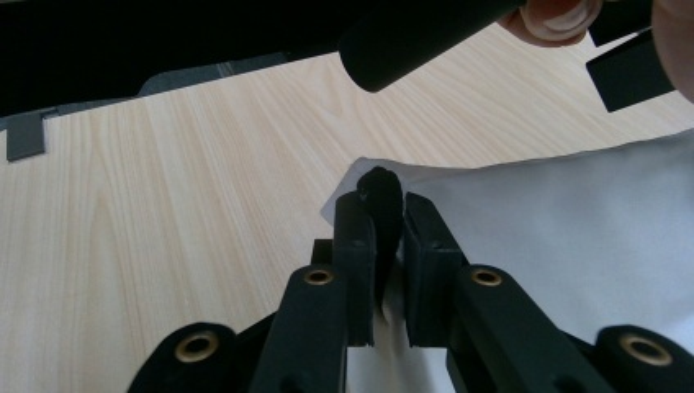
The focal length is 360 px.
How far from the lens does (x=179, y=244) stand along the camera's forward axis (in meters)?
0.202

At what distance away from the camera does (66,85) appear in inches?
46.28

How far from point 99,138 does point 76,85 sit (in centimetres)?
123.5

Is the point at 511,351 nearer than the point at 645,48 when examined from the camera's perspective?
Yes

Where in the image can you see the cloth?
(557,213)

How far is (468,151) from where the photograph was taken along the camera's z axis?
259mm

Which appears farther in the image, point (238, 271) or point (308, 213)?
point (308, 213)

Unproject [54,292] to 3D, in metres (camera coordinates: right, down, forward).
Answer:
(-0.150, 0.049, 0.182)

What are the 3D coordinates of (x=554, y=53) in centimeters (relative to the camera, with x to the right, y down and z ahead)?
(20.5, -14.2, 34.9)

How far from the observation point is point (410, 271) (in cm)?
8.2

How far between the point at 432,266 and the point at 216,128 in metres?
0.228

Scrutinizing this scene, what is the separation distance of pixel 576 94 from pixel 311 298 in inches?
13.37

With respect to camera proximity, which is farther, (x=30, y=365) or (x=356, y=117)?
(x=356, y=117)

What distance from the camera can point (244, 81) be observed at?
298 mm

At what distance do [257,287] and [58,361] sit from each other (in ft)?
0.306

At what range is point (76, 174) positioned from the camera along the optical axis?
0.230 m

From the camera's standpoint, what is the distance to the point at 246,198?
0.734 feet

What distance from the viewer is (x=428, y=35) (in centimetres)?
11.0
